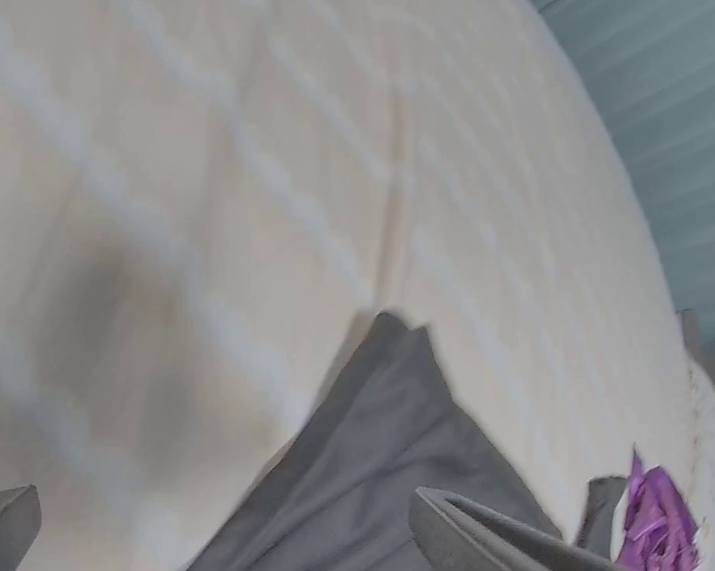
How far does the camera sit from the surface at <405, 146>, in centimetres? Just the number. 28.4
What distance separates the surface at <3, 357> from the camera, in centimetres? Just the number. 9.7
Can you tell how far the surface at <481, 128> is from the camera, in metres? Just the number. 0.391
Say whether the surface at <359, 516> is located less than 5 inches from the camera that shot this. No.
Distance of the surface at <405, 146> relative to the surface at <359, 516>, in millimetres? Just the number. 230
